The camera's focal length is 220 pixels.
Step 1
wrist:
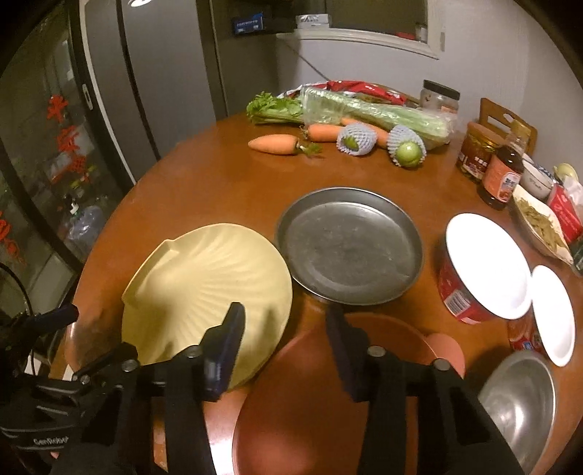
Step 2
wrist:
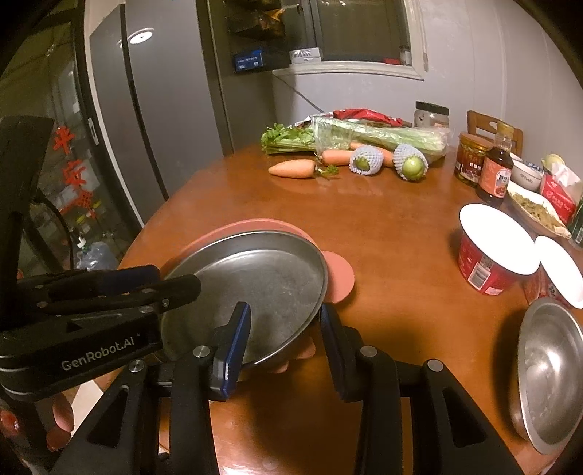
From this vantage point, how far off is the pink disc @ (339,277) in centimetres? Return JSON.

{"estimate_cm": 17.4}

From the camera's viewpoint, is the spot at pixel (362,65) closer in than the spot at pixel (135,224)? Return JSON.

{"estimate": true}

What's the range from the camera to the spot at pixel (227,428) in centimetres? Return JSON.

{"estimate_cm": 11.5}

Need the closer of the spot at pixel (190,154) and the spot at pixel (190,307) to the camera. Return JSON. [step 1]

{"estimate": "spot at pixel (190,307)"}

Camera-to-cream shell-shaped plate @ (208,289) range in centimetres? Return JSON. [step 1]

{"estimate_cm": 18.6}

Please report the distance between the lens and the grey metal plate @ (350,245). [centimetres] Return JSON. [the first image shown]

{"estimate_cm": 21.3}

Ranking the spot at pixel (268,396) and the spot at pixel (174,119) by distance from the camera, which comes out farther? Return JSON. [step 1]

{"estimate": "spot at pixel (174,119)"}

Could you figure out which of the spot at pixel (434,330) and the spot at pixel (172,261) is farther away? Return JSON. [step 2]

{"estimate": "spot at pixel (172,261)"}

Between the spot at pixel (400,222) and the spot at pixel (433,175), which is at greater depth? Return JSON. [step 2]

{"estimate": "spot at pixel (433,175)"}

